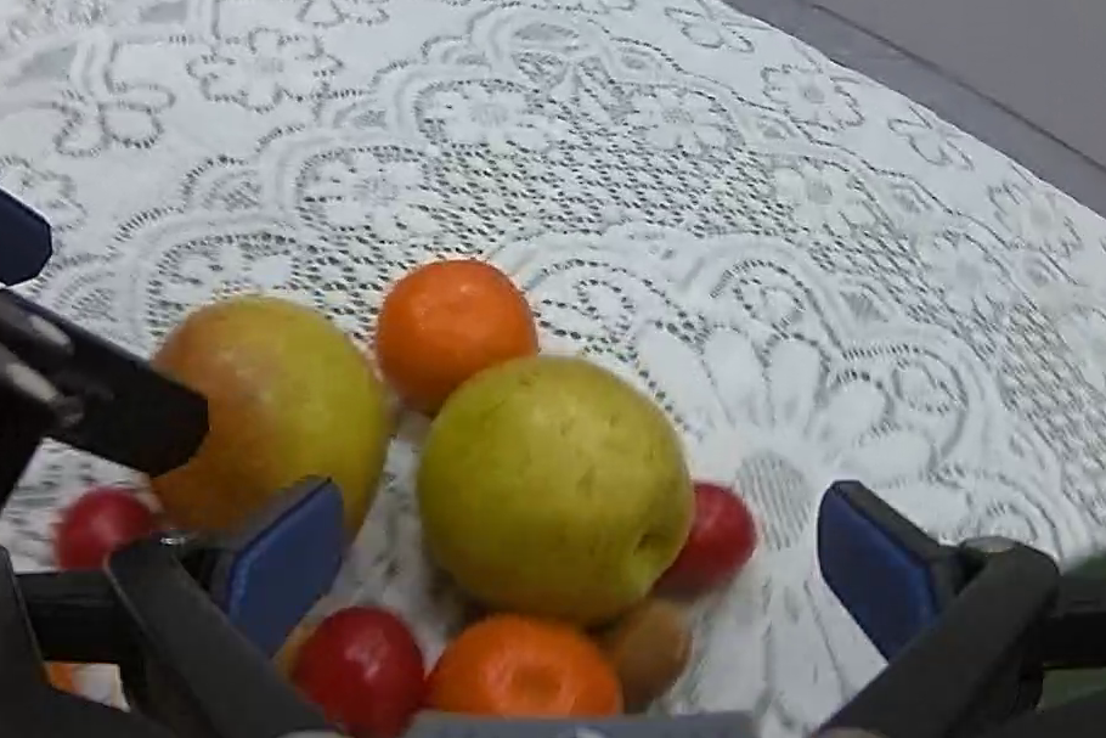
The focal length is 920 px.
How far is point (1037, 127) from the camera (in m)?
1.539
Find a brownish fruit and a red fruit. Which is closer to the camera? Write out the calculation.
Brownish fruit: at (647, 646), depth ≈ 21.2 cm
Red fruit: at (721, 541), depth ≈ 23.9 cm
Comparison: 21.2 < 23.9
Answer: brownish fruit
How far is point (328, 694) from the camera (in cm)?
18.4
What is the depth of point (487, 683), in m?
0.184
